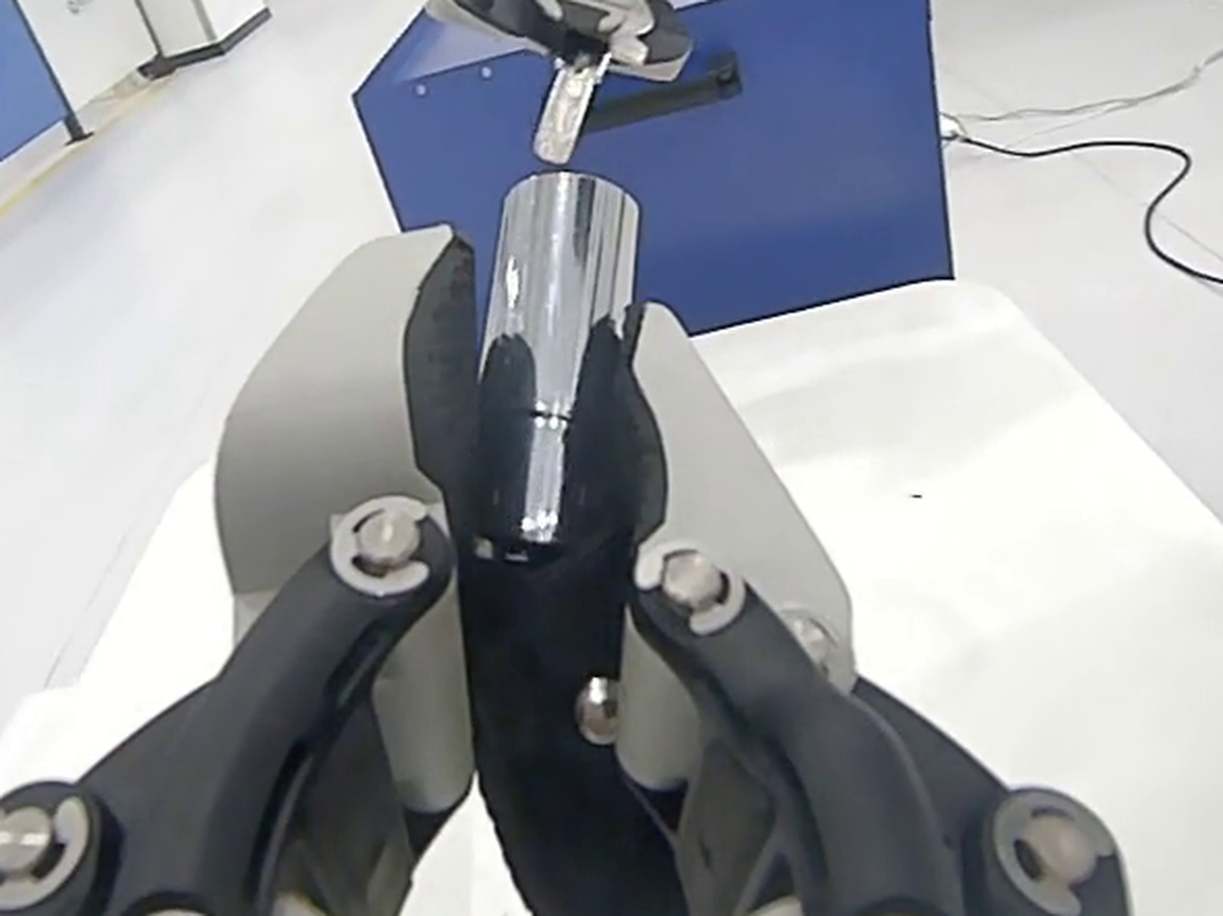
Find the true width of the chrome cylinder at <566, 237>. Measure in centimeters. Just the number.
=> 1.6
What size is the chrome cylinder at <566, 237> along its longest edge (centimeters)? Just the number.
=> 4.9
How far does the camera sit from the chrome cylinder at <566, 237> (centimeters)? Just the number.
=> 13.0
